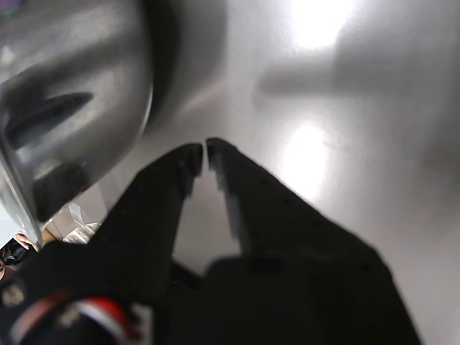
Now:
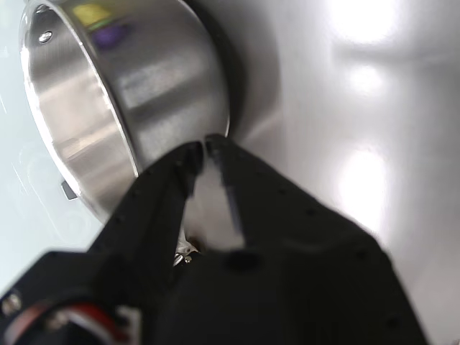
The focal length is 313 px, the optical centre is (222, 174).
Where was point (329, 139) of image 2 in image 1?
[288, 124]
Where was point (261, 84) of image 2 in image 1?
[198, 46]
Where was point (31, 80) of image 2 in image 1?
out of view
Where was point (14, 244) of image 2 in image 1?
out of view
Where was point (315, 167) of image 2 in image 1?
[265, 158]
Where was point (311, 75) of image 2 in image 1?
[271, 36]
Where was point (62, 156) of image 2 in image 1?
out of view
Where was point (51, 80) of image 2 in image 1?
out of view
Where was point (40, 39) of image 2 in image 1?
out of view
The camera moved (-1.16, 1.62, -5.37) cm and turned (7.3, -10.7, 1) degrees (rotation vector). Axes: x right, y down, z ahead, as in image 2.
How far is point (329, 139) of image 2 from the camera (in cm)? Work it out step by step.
Same point in image 1: (288, 124)
Lens distortion: too large to triangulate
Depth ≈ 19.2 cm
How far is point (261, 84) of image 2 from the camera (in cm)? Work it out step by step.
Same point in image 1: (198, 46)
Lens distortion: too large to triangulate
Depth ≈ 20.3 cm
